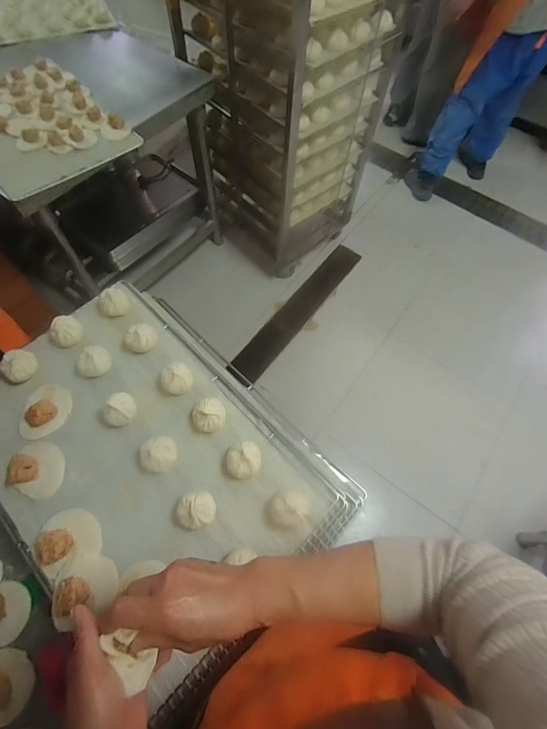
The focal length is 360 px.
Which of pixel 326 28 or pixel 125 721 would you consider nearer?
pixel 125 721

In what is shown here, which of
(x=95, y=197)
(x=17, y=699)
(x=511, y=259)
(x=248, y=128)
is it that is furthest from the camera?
(x=511, y=259)

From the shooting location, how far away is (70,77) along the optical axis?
1077 millimetres

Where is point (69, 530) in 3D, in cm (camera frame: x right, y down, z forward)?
(-31.3, 25.4, 55.1)

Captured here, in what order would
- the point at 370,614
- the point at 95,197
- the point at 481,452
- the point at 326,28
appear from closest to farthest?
the point at 370,614 < the point at 326,28 < the point at 481,452 < the point at 95,197

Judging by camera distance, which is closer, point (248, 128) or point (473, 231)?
point (248, 128)

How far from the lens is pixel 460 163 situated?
6.691 ft

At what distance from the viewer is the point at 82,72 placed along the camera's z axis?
46.43 inches

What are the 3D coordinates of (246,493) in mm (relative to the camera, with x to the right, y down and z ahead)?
(-44, 206, 578)

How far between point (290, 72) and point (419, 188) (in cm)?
132.5

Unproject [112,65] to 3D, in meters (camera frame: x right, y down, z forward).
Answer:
(-0.559, -1.041, 1.211)

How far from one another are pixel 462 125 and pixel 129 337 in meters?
1.882

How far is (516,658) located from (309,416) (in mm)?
1252

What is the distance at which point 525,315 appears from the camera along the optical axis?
1.726 meters

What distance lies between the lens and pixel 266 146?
4.205 feet

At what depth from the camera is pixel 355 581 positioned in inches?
12.92

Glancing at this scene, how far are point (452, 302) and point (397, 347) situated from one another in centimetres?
34.7

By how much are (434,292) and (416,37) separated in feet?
4.643

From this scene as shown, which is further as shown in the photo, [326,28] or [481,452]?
[481,452]

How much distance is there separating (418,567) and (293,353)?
1.315 meters

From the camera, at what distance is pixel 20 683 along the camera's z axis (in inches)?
20.31

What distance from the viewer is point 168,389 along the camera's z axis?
0.612 metres

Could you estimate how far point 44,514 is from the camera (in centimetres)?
55.7
